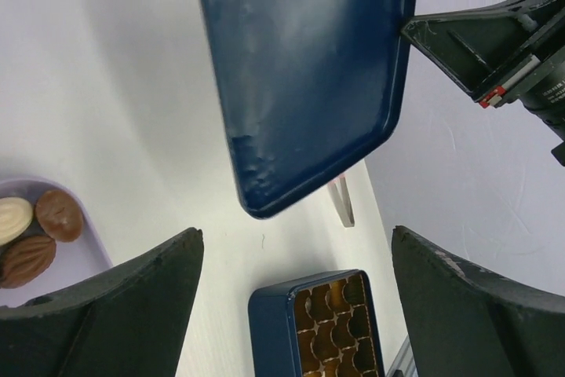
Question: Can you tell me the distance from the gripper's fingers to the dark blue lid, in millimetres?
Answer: Roughly 129 mm.

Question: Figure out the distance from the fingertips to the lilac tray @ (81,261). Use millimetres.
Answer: Roughly 182 mm.

